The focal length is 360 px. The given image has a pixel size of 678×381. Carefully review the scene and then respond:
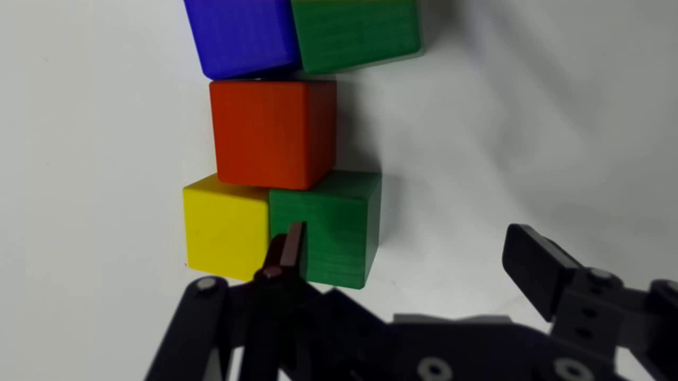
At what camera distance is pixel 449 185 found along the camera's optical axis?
0.207m

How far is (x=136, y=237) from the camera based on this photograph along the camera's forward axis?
283 millimetres

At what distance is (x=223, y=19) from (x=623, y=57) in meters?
0.183

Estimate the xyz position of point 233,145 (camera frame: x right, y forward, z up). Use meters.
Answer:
(-0.049, 0.178, 0.022)

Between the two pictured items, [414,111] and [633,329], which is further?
[414,111]

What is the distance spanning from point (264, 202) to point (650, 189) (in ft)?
0.634

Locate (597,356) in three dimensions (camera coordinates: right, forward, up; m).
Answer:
(0.055, 0.076, -0.035)

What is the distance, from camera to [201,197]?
0.630 ft

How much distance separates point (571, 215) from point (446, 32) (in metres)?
0.117

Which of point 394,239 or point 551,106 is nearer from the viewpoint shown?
point 551,106

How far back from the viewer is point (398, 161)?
0.210 meters

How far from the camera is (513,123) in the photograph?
0.617 ft

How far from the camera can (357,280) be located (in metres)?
0.183

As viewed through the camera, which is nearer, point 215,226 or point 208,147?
point 215,226

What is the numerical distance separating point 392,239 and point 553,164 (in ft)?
0.318

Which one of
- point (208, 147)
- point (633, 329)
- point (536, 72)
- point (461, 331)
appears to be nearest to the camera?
point (461, 331)

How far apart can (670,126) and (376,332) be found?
0.599ft

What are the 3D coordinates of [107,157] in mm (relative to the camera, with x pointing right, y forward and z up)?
(-166, 267, 24)

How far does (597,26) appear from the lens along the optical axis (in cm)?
16.6

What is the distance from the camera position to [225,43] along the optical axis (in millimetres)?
164

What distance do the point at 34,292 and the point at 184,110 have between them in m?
0.256

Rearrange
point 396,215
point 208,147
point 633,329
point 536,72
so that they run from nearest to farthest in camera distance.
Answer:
point 633,329
point 536,72
point 396,215
point 208,147

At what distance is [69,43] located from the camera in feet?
0.805
